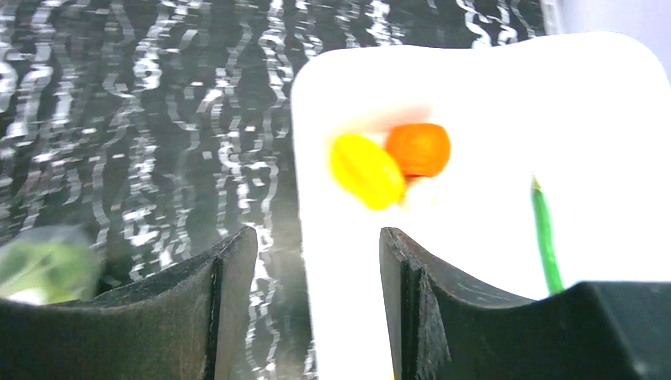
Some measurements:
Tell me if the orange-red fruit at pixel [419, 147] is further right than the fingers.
yes
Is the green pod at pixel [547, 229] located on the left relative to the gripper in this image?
no
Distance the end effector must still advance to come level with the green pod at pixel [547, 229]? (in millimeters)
131 millimeters
